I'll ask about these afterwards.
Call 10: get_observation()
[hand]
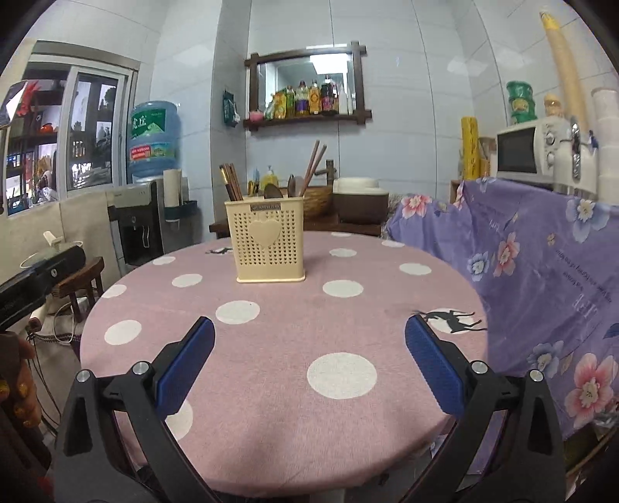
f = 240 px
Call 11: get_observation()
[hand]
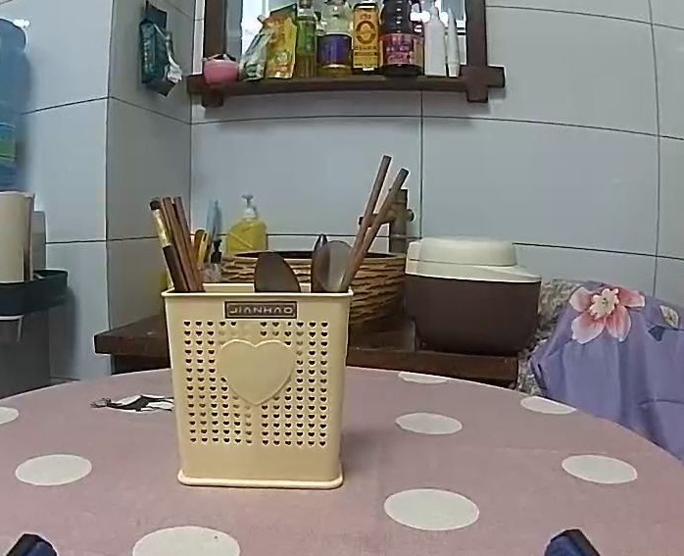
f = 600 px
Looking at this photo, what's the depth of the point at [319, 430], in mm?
455
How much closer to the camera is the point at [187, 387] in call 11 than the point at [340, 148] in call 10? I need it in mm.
865
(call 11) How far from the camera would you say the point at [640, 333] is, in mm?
903
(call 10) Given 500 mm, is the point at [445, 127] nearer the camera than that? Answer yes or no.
no
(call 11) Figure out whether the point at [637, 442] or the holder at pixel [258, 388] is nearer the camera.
holder at pixel [258, 388]
